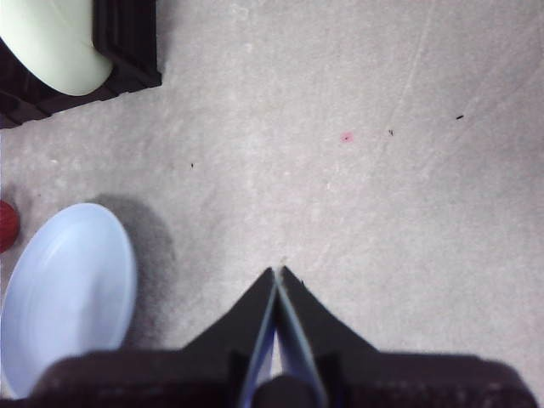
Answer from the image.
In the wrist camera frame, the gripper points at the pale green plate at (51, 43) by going up.
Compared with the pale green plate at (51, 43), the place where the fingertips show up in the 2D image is lower.
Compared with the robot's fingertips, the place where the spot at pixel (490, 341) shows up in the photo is lower.
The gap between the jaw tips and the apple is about 0.44 m.
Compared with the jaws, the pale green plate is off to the left.
